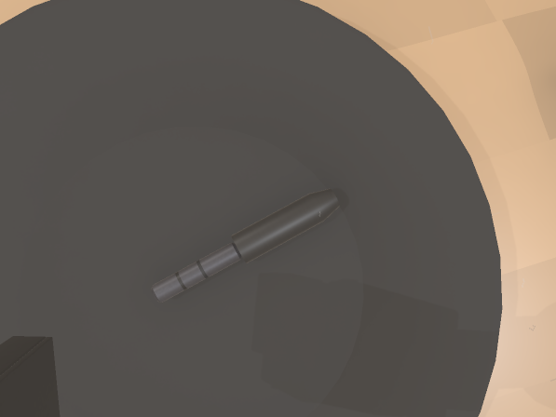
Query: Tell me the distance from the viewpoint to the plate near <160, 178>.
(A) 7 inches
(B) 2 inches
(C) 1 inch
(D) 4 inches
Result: (A) 7 inches
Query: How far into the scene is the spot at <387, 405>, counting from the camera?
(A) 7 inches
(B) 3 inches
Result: (A) 7 inches
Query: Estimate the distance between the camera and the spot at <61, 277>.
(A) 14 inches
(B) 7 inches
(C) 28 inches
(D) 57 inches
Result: (B) 7 inches
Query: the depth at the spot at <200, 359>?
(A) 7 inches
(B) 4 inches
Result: (A) 7 inches
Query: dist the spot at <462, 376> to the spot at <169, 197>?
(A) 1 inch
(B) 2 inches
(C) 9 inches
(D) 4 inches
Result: (D) 4 inches
